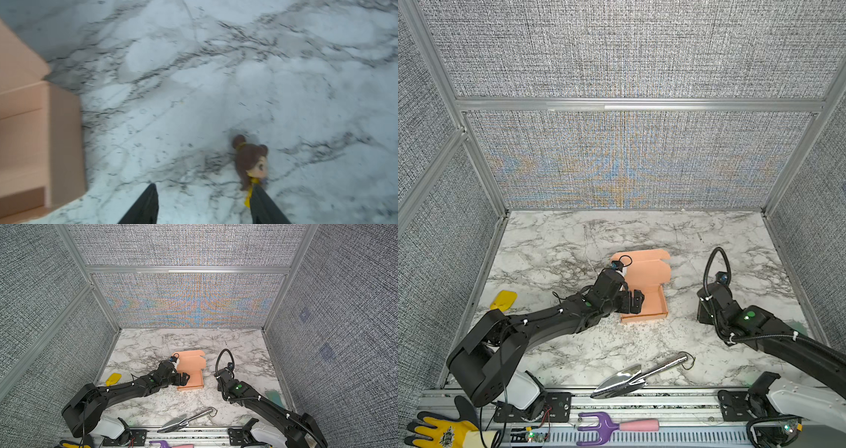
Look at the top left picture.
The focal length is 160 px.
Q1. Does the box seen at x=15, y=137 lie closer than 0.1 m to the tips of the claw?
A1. No.

